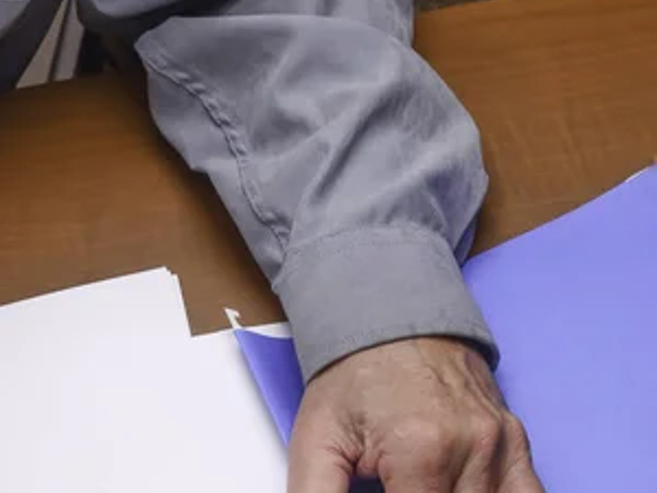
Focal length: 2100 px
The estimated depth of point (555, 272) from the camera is 119.0 cm.
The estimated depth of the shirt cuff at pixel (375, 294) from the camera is 113.8 cm.
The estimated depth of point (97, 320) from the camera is 118.9 cm.
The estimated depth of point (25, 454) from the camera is 113.0 cm.
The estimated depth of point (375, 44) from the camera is 120.8 cm.
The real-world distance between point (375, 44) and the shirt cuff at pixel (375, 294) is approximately 16.7 cm.
